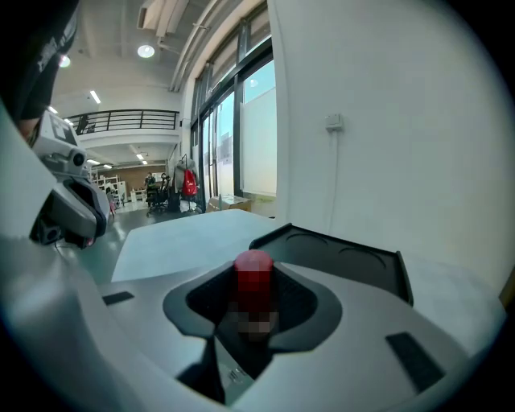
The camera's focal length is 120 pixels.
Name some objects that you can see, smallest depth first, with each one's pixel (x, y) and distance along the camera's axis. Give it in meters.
1. cardboard box: [228, 202], 1.201 m
2. red bag: [189, 187], 2.495 m
3. black office chair: [157, 195], 3.416 m

